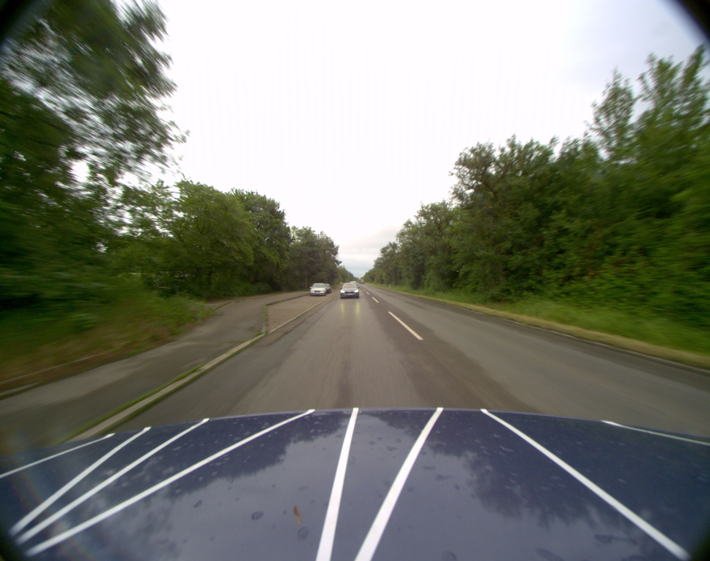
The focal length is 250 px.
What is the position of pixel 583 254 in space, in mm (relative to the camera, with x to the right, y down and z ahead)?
(9766, -1229, 10744)

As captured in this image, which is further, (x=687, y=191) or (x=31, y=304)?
(x=687, y=191)

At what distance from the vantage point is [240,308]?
46.1ft

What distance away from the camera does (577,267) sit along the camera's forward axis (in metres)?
10.9

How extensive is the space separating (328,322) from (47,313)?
7443 millimetres

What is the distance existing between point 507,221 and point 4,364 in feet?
58.0

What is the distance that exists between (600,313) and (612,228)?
3.88 meters

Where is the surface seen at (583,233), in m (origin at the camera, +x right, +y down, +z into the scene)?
(11.04, -2.41, 12.12)

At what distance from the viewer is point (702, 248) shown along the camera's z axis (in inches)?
289

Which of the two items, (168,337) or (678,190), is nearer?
(168,337)

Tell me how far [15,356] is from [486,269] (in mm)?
18443

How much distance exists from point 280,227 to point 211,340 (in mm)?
32573

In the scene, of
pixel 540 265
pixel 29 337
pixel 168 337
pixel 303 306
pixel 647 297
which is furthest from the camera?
pixel 303 306

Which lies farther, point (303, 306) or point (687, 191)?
point (303, 306)

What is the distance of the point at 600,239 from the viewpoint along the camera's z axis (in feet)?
34.1

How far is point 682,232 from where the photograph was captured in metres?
8.32

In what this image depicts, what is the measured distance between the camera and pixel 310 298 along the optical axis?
79.8ft

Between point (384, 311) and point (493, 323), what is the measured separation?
5.25 metres

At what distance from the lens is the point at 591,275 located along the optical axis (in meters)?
10.7

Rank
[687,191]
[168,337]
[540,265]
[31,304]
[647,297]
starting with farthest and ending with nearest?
1. [540,265]
2. [687,191]
3. [647,297]
4. [168,337]
5. [31,304]

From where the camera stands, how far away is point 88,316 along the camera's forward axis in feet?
19.3

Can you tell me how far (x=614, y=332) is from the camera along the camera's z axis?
306 inches

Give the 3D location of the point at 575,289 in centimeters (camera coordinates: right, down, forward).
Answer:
(977, 26, 1111)
